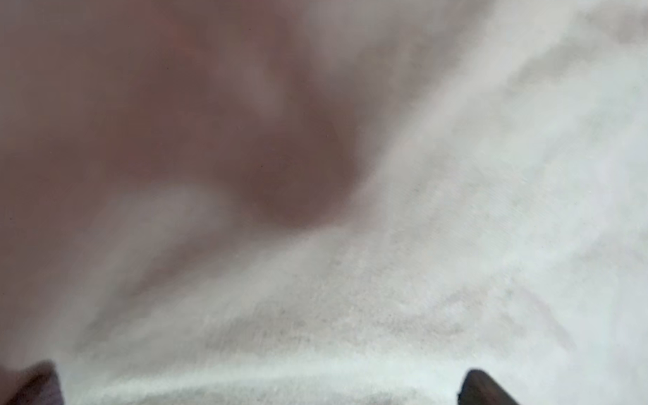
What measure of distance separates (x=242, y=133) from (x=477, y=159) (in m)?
0.071

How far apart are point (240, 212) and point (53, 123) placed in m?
0.043

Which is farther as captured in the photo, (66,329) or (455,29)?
(455,29)

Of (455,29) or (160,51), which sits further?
(455,29)

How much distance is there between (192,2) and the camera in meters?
0.081

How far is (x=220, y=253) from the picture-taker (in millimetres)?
107

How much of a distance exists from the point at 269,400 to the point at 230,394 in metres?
0.013

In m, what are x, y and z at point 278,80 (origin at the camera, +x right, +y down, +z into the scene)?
(-0.010, -0.024, 0.098)

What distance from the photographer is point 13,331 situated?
0.087 meters

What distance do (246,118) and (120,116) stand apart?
0.085 feet

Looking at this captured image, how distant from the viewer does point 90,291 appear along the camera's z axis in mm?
92

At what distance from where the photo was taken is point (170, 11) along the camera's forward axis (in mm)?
80

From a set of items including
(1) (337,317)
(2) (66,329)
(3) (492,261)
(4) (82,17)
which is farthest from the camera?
(3) (492,261)

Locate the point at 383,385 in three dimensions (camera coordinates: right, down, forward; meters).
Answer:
(0.017, 0.052, 0.160)

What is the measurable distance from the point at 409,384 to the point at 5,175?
0.135 m

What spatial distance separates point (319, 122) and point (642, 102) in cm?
12.4

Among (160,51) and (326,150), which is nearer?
(160,51)

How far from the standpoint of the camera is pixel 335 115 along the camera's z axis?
0.109 meters

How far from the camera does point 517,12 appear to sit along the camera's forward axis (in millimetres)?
122

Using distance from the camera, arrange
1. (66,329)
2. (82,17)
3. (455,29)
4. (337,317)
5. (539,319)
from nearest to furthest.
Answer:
1. (82,17)
2. (66,329)
3. (455,29)
4. (337,317)
5. (539,319)

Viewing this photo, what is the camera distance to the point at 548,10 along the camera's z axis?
0.127 m

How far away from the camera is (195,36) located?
0.276 feet

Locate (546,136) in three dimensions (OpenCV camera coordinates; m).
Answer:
(0.064, -0.019, 0.149)
